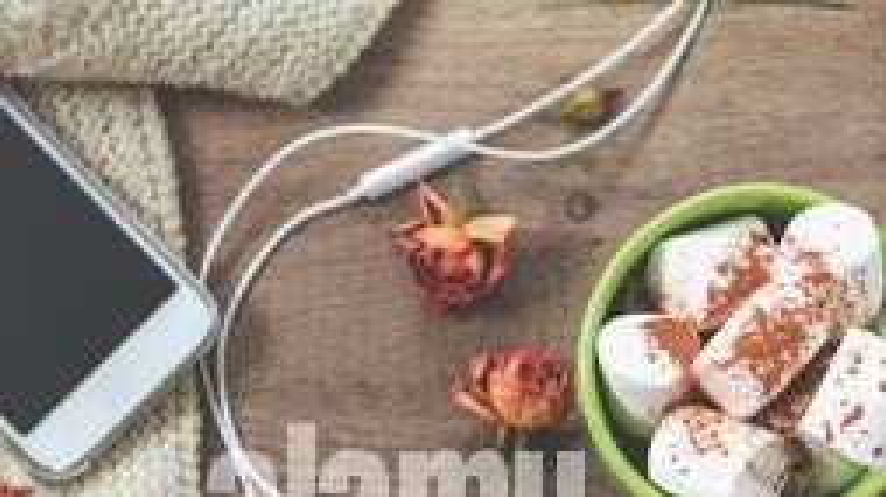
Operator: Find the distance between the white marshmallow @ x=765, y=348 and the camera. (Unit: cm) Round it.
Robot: 76
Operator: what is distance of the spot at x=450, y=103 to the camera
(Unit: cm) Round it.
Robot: 84
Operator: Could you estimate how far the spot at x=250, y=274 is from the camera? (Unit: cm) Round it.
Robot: 84
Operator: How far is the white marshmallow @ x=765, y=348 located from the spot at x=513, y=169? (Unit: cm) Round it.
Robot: 11
